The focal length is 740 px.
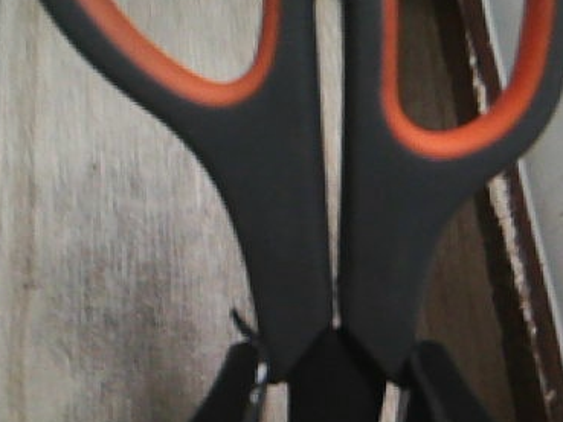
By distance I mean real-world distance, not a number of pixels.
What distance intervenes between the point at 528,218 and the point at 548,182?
0.01 meters

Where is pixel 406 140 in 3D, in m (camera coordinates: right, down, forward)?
(0.015, -0.009, 0.091)

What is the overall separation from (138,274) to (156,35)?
0.309 feet

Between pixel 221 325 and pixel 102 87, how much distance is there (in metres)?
0.09

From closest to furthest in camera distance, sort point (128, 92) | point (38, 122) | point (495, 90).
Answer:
1. point (128, 92)
2. point (495, 90)
3. point (38, 122)

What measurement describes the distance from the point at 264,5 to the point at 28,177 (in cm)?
16.9

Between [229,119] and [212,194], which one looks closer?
[229,119]

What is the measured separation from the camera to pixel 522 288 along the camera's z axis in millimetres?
200

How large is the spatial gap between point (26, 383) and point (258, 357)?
13.9 centimetres

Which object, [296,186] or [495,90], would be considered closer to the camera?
[296,186]

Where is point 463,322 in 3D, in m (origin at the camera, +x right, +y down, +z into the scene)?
(0.052, 0.032, 0.213)

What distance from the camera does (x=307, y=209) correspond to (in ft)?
0.31

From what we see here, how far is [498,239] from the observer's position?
0.683ft

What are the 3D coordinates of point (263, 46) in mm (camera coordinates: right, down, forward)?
(-2, -20, 89)

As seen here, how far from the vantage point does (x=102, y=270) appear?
0.24 m

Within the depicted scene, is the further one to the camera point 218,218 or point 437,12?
point 218,218

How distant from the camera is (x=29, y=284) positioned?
229mm

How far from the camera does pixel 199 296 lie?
0.25 meters

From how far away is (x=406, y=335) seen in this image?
100mm

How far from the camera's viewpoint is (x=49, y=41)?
0.26 meters

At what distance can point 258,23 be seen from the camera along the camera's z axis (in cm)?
30.2

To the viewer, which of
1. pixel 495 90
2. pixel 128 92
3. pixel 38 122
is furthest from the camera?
pixel 38 122

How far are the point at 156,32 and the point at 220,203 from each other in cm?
7.1
